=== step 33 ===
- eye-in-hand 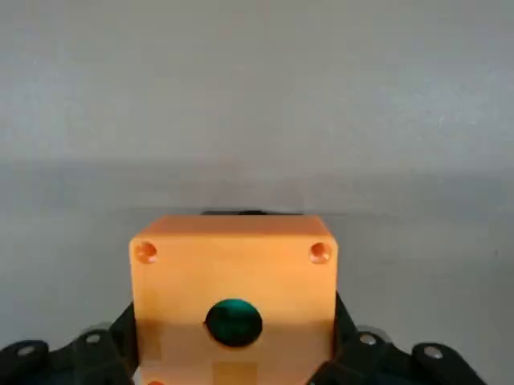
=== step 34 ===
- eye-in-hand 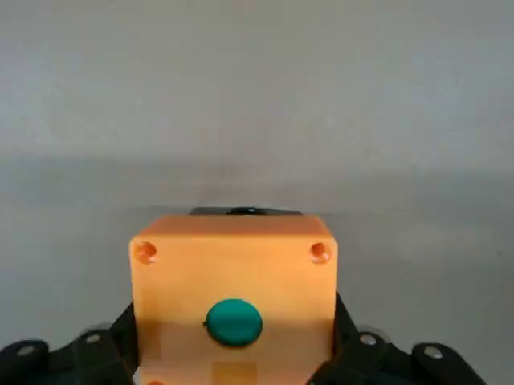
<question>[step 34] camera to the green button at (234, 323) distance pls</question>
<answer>0.118 meters.</answer>
